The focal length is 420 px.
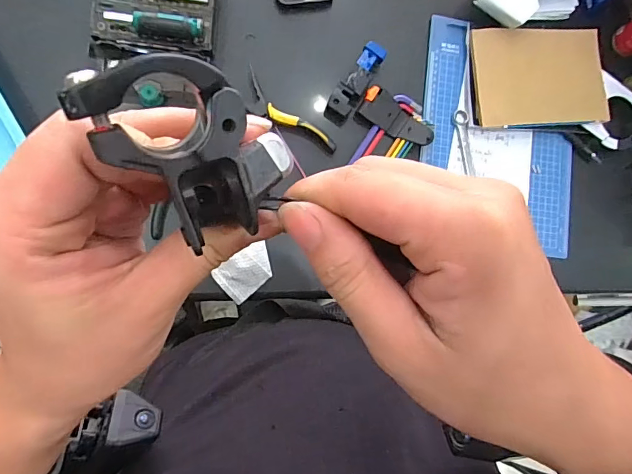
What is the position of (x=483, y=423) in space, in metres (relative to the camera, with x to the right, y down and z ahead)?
(0.055, 0.061, 0.138)

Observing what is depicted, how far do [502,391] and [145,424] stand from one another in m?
0.201

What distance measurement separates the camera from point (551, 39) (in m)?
0.547

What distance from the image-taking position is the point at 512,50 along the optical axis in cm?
55.5

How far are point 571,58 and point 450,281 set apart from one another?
598 millimetres

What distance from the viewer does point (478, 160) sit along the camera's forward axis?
575mm

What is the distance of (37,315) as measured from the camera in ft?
0.448

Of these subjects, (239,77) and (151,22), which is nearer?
(151,22)

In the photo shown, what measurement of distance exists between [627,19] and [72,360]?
785 millimetres

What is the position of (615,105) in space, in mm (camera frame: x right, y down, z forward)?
(427, -187, 590)

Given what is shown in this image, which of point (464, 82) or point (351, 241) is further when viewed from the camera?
point (464, 82)

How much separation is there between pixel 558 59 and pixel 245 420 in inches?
23.29

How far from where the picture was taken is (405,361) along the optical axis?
0.135m

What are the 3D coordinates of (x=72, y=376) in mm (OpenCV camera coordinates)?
(-86, 49, 153)

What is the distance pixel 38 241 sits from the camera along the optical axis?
0.416 feet

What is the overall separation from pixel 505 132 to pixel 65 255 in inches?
22.85

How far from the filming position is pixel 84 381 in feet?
0.512

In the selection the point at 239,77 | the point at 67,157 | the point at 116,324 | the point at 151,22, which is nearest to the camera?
the point at 67,157

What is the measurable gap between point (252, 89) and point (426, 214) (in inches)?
18.24

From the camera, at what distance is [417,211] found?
0.124 meters

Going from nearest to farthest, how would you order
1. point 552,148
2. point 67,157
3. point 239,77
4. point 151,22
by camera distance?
point 67,157
point 151,22
point 239,77
point 552,148

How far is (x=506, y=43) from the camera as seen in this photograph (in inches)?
21.97

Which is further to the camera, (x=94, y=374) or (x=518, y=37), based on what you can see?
(x=518, y=37)
